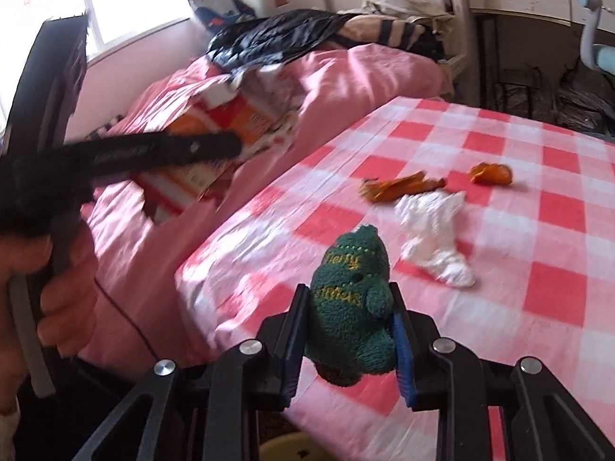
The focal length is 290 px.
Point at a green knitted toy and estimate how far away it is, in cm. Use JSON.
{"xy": [351, 342], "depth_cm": 9.5}
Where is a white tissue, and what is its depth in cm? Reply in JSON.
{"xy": [427, 215], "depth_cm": 23.0}
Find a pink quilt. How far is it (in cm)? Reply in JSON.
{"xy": [139, 253], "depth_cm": 27.4}
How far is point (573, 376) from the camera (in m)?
0.128
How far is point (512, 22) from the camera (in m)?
1.066
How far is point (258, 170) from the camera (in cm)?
37.5
